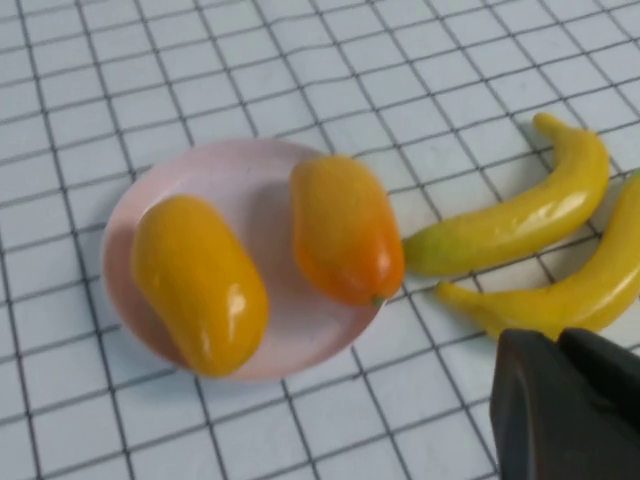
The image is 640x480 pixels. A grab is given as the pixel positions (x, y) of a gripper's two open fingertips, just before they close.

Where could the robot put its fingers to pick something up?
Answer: [[275, 239], [409, 230]]

